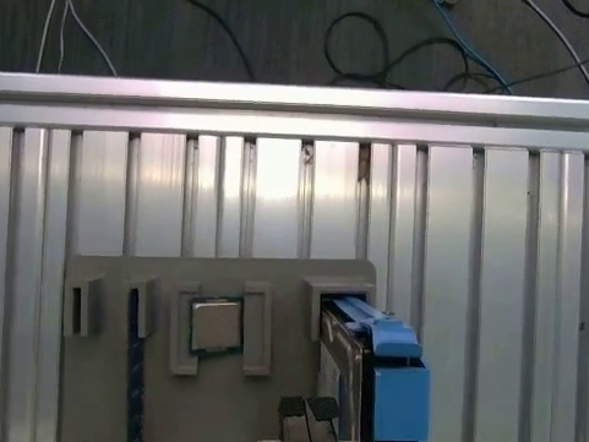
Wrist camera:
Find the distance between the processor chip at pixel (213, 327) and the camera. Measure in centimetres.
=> 31.1
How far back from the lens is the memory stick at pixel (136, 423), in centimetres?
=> 30.6
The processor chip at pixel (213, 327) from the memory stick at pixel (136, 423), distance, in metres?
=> 0.080
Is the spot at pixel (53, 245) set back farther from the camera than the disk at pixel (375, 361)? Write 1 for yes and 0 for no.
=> 1
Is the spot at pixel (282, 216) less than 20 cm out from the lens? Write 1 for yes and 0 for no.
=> 0
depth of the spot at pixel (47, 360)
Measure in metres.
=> 0.321
